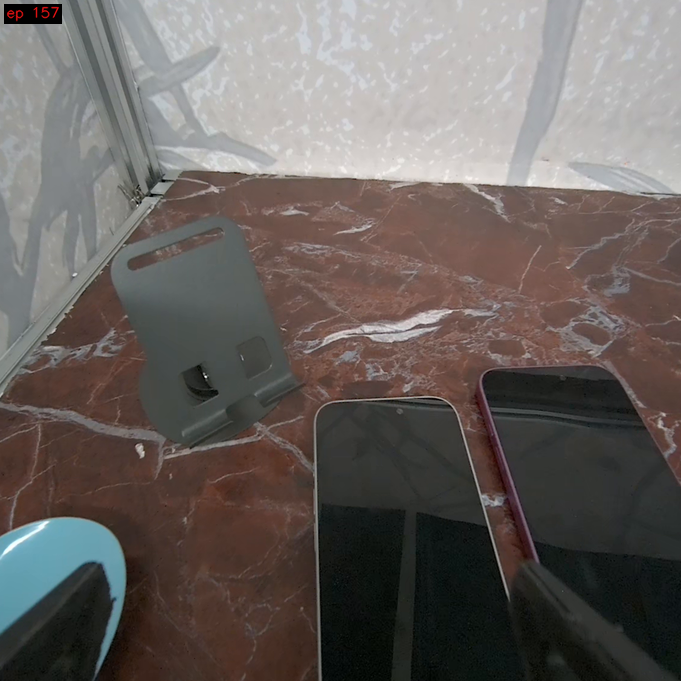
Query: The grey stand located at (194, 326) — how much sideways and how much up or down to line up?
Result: Left: 4.9 centimeters, up: 1.8 centimeters
